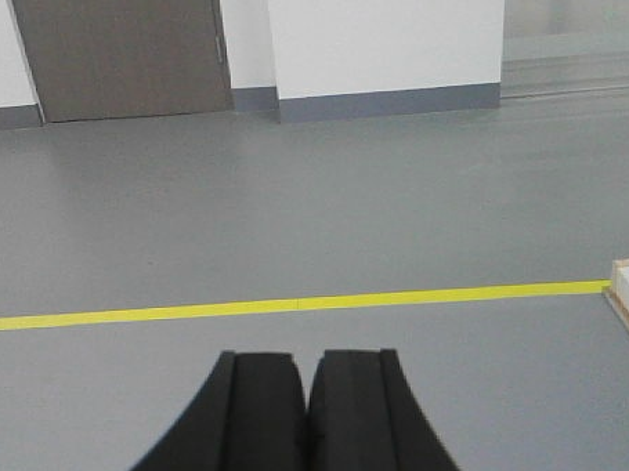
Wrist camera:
Operator: Can you tell me which is farther away, the grey wall door seen at (111,21) or pixel (219,250)?
Robot: grey wall door seen at (111,21)
Operator: Depth ordering question: pixel (357,29) in front of pixel (386,250) relative to the camera? Reply YES or NO.
Robot: NO
Operator: Could you estimate how far pixel (145,352) is from the camera in cm? Round it.
Robot: 159
Operator: How far is pixel (219,250) to the grey wall door seen at (111,21) in cm? Round it.
Robot: 154
Operator: Please tell me the depth of pixel (423,104) as seen from the camera. Answer in cm. Round it.
Robot: 291
Operator: How far would I have to move to get from pixel (357,29) to pixel (423,104) in a straight line in cm? Round it.
Robot: 43
Operator: How far is pixel (386,250) to pixel (206,177) in cm? Round it.
Robot: 87
